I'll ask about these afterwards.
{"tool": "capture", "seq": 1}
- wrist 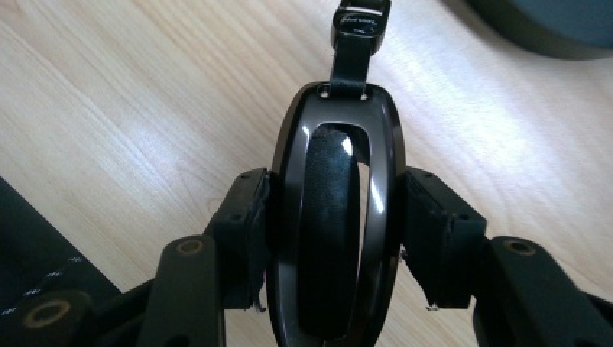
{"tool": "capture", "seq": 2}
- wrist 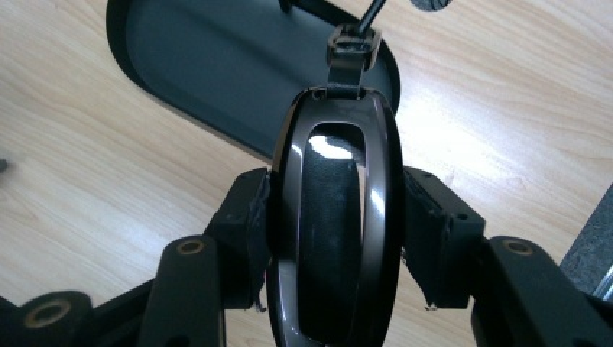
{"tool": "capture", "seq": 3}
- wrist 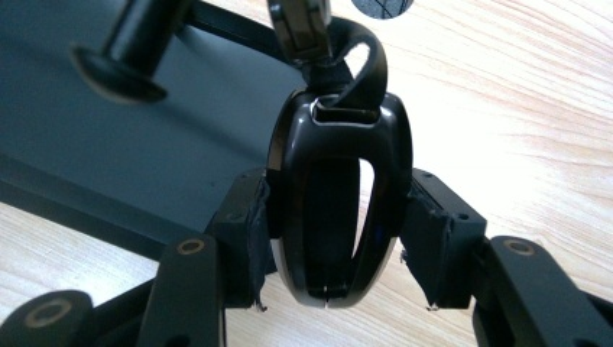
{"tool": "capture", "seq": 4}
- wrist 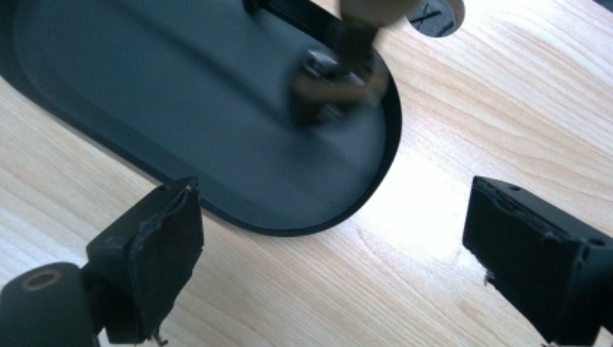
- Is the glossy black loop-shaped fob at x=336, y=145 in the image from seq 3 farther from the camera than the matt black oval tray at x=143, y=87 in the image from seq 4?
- nope
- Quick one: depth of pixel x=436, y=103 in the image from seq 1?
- approximately 179 mm
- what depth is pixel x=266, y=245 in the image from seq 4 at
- approximately 223 mm
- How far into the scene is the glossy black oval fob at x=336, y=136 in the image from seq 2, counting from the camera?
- approximately 89 mm
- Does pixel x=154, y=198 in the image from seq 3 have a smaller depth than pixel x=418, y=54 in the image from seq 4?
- yep
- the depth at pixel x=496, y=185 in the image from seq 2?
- approximately 314 mm
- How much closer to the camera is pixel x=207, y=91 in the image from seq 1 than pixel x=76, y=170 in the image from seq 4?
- 30 mm
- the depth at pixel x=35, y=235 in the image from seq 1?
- approximately 220 mm
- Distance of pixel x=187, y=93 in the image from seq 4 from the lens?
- approximately 232 mm
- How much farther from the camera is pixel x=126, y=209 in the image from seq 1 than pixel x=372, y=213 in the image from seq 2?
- 124 mm
